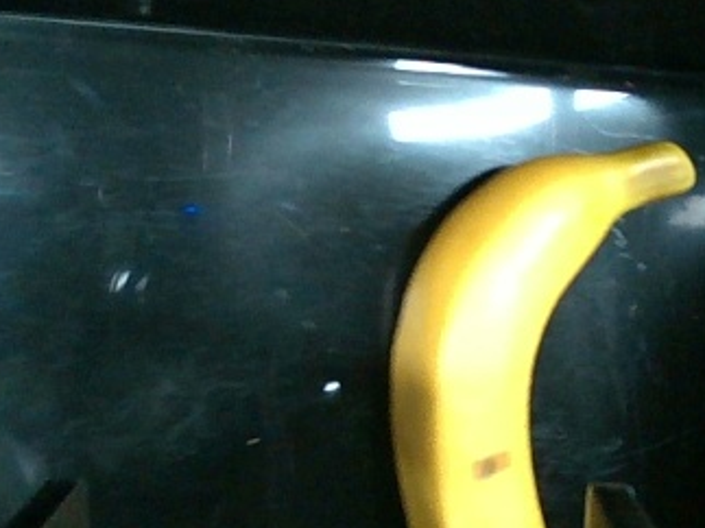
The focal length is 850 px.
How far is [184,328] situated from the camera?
0.256 m

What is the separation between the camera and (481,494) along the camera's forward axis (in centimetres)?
23.2

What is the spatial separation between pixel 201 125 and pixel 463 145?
0.266 ft

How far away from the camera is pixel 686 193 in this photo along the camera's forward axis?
0.278m

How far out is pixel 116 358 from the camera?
0.833ft

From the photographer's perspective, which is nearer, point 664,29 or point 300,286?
point 664,29

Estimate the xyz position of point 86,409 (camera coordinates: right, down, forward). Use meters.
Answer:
(-0.078, 0.042, 0.254)

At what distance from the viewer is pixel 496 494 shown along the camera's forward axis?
0.766 feet

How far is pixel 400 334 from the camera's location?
248mm

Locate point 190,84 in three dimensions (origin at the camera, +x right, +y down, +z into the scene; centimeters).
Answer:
(-4.8, -5.4, 25.1)

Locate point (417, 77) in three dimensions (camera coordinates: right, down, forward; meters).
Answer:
(0.021, -0.058, 0.260)

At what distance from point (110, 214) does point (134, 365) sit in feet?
0.147

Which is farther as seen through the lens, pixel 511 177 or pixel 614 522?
pixel 511 177

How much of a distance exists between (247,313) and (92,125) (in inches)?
2.81

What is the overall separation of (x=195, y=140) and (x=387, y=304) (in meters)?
0.077

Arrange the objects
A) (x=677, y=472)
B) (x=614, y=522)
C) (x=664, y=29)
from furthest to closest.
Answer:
(x=677, y=472)
(x=664, y=29)
(x=614, y=522)

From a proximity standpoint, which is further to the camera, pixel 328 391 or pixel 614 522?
pixel 328 391

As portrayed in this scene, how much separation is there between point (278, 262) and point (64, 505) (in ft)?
0.407

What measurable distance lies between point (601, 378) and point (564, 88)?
9.6 cm

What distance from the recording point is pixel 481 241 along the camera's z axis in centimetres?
23.5

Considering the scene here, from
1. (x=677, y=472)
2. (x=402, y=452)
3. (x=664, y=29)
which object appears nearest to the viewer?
(x=664, y=29)

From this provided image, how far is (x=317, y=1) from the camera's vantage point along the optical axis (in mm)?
217

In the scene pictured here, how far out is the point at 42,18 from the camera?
0.795ft
